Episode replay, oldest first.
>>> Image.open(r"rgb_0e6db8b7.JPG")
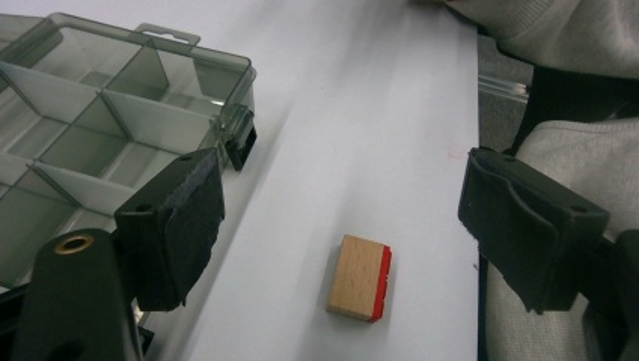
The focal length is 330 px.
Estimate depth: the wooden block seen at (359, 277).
15.3 centimetres.
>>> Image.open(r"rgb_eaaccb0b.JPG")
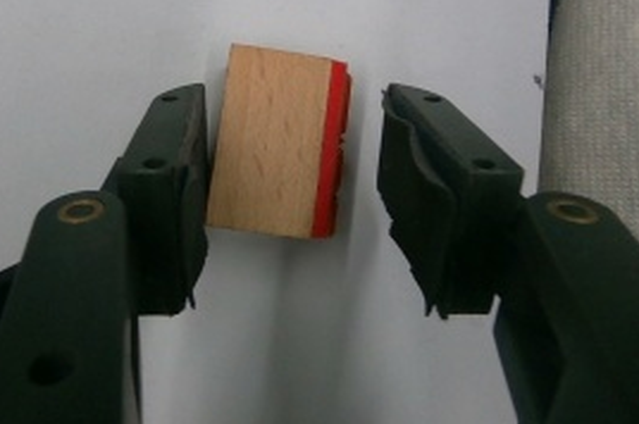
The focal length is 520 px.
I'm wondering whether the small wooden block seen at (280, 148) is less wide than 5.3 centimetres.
Yes.
